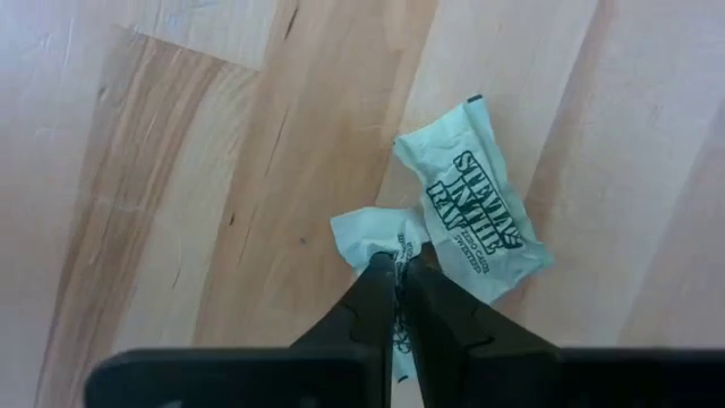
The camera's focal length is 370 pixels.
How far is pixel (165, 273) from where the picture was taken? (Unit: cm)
11 centimetres.

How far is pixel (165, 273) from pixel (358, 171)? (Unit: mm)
67 millimetres.

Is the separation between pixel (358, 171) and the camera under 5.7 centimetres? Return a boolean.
False

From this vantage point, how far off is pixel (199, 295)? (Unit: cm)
11 centimetres.

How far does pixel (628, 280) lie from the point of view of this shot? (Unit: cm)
12 centimetres.

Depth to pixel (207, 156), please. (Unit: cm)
11 centimetres.

